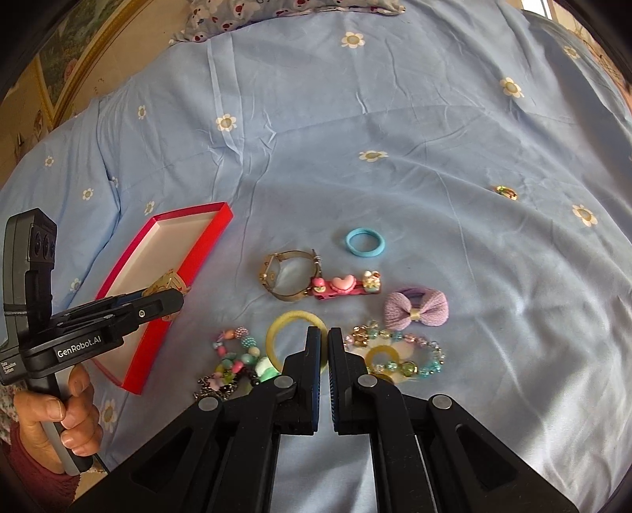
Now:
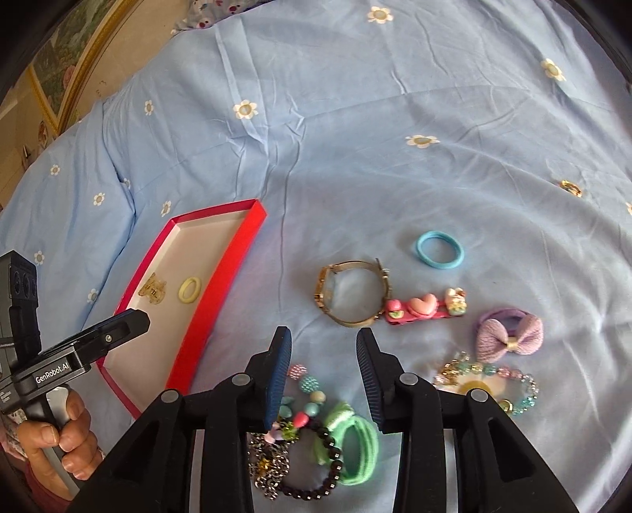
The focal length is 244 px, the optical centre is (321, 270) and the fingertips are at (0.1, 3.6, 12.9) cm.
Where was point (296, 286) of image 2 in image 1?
[249, 271]
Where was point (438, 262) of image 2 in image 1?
[361, 251]
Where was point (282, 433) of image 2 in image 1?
[223, 379]
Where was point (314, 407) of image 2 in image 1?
[248, 357]
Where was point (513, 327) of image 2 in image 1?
[418, 301]
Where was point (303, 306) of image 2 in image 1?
[253, 285]
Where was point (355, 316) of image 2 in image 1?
[290, 292]
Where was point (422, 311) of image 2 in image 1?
[340, 287]
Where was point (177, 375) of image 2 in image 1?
[146, 344]
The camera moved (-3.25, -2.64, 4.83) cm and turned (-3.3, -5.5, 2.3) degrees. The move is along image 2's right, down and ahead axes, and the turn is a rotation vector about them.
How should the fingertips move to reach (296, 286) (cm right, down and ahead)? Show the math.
Same point in image 1: (249, 271)
Lens distortion: small
With the camera's turn undone = (249, 271) rotated by (3.3, 5.5, -2.3) degrees = (274, 259)
Parallax in y = 259 − 286 = -27 px
Pixels from centre = 259 − 270 = -11 px
Depth = (focal length × move down − pixels from centre × move ahead) ÷ parallax = (244 × (-2.64) − (-11) × 4.83) ÷ (-27) = (-644.16 − (-53.13)) ÷ (-27) = -591.03 ÷ (-27) = 21.9 cm
Right of the camera = (x − centre x) × depth ÷ focal length = (296 − 321) × 21.9 ÷ 244 = -2.2 cm
Down from the camera = (y − centre y) × depth ÷ focal length = (286 − 270) × 21.9 ÷ 244 = 1.4 cm
From the fingertips = (right, down, depth) − fingertips = (-2.2, 1.4, 21.9) − (0.1, 3.6, 12.9) = (-2.3, -2.2, 9.0) cm
Is that point where the fingertips would close? no
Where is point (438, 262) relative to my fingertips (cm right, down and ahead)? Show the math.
Same point in image 1: (361, 251)
Lens distortion: too large to triangulate
Depth ≈ 17.6 cm
Right of the camera ≈ 9.2 cm
Down from the camera ≈ -0.7 cm
From the fingertips = (right, down, depth) − fingertips = (9.2, -0.7, 17.6) − (0.1, 3.6, 12.9) = (9.1, -4.3, 4.7) cm
Is that point where the fingertips would close? no
